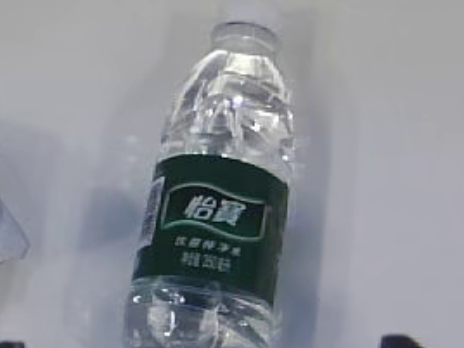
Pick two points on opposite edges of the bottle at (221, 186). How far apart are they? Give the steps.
Actual size: about 5.8 cm
Edges: (154, 173), (288, 199)
Size in the image = sqrt((288 - 154)^2 + (199 - 173)^2) = 136 px
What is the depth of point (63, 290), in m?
0.399
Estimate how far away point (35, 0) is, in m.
0.472
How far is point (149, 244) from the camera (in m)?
0.345
